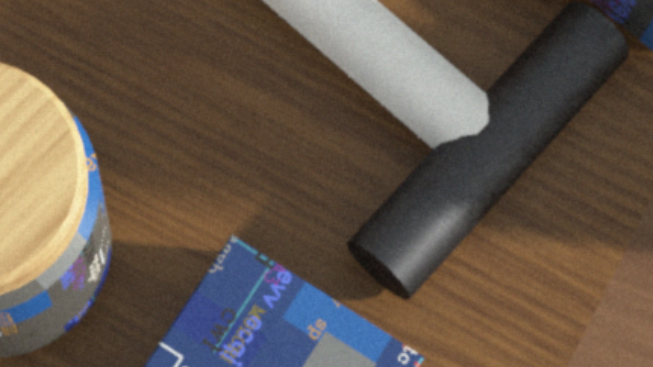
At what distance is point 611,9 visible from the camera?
649mm

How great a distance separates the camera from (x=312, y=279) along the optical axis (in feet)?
2.054

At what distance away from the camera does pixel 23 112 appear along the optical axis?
0.533 meters

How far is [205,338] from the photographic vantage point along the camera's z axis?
1.943 feet

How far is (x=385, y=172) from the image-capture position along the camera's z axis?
2.089 ft

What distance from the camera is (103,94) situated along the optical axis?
63.8 cm

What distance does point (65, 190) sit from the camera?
529 millimetres

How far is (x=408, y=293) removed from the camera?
60.9 centimetres

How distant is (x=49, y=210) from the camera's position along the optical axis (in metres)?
0.527
